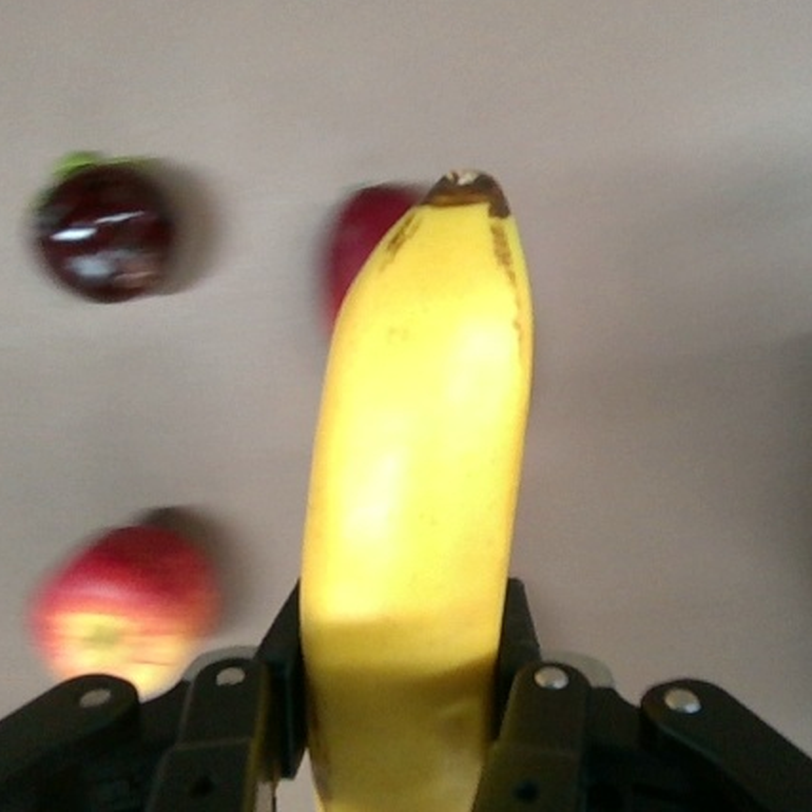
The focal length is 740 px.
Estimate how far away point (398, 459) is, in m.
0.12
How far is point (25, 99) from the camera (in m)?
0.34
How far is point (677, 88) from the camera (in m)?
0.32
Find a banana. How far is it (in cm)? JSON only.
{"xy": [430, 366], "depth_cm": 11.4}
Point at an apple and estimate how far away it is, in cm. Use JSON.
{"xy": [130, 607], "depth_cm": 31.5}
